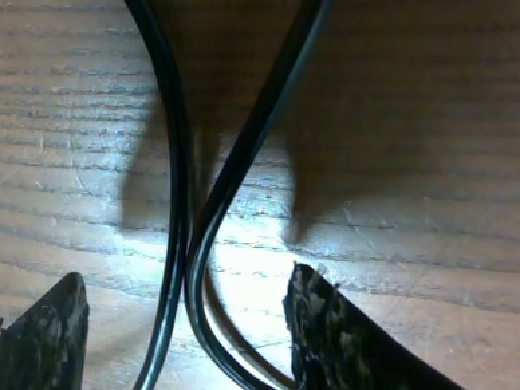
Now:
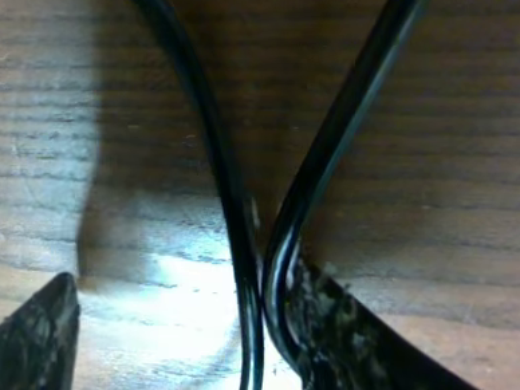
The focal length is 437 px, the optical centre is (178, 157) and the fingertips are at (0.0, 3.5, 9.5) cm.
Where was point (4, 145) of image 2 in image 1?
[60, 140]
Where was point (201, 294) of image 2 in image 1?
[227, 273]
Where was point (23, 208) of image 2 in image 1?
[73, 195]
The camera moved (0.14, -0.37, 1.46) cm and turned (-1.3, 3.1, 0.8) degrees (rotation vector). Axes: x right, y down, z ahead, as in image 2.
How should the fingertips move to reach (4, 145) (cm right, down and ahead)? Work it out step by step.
Same point in image 1: (60, 140)
Lens distortion: small
Without the rotation = (60, 140) rotated by (1.3, -3.1, -0.8) degrees = (34, 132)
Disparity in x = 34 - 4 = 30 px
Pixels from centre = 34 - 178 = -144 px
Depth = (focal length * move right - pixels from centre * move ahead) / disparity = (437 * 0.14 - (-144) * 1.46) / 30 = (61.18 - (-210.24)) / 30 = 271.42 / 30 = 9.0 cm
Right of the camera = (x - centre x) * depth / focal length = (4 - 178) * 9.0 / 437 = -3.6 cm
Down from the camera = (y - centre y) * depth / focal length = (145 - 157) * 9.0 / 437 = -0.2 cm
Offset = (right, down, depth) - fingertips = (-3.6, -0.2, 9.0) - (0.0, 3.5, 9.5) = (-3.6, -3.7, -0.5) cm
Between the fingers? no
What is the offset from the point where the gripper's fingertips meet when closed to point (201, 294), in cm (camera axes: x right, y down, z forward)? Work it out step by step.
Same point in image 1: (227, 273)
Lens distortion: small
Without the rotation = (227, 273) rotated by (1.3, -3.1, -0.8) degrees = (204, 261)
Disparity in y = 261 - 294 = -33 px
Pixels from centre = 261 - 157 = 104 px
Depth = (focal length * move down - pixels from centre * move ahead) / disparity = (437 * (-0.37) - 104 * 1.46) / (-33) = (-161.69 - 151.84) / (-33) = -313.53 / (-33) = 9.5 cm
Right of the camera = (x - centre x) * depth / focal length = (201 - 178) * 9.5 / 437 = 0.5 cm
Down from the camera = (y - centre y) * depth / focal length = (294 - 157) * 9.5 / 437 = 3.0 cm
Offset = (right, down, depth) - fingertips = (0.5, 3.0, 9.5) - (0.0, 3.5, 9.5) = (0.5, -0.5, 0.0) cm
Between the fingers? yes
